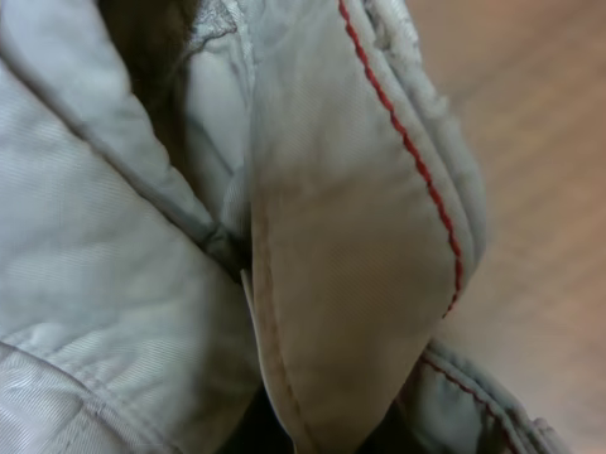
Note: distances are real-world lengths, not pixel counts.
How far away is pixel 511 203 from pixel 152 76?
0.103 meters

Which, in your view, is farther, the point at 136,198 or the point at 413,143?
the point at 136,198

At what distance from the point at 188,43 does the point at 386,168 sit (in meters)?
0.064

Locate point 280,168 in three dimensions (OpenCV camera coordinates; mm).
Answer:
(-5, -15, 106)

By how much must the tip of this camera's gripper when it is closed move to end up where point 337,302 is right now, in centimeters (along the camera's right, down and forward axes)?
(0.4, -1.6, 0.4)

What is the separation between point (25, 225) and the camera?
13.1 centimetres

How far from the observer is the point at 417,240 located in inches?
3.99

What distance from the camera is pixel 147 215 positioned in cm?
12.7

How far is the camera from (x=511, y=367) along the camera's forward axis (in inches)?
4.20

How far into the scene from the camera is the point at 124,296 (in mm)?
131

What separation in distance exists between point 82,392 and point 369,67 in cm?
13.1

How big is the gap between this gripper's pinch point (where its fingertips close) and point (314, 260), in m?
0.027

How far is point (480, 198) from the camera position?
10.1 centimetres

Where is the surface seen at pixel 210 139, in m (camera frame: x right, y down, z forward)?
(-0.026, -0.024, 0.115)

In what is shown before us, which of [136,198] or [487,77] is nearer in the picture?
[487,77]

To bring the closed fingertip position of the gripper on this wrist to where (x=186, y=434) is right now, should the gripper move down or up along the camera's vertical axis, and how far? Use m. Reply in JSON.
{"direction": "down", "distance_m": 0.031}

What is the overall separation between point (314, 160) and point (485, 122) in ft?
0.147

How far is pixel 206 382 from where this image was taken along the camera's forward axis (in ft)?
0.425

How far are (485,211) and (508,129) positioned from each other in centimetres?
2.2

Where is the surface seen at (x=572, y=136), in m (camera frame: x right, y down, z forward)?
(0.069, -0.023, 0.100)

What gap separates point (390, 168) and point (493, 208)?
3.0cm

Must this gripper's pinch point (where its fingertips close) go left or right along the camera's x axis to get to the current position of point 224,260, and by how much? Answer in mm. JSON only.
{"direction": "left", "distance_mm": 28}

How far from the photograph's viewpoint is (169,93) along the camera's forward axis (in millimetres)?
115

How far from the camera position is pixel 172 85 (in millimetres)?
115

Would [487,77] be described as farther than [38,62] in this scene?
No
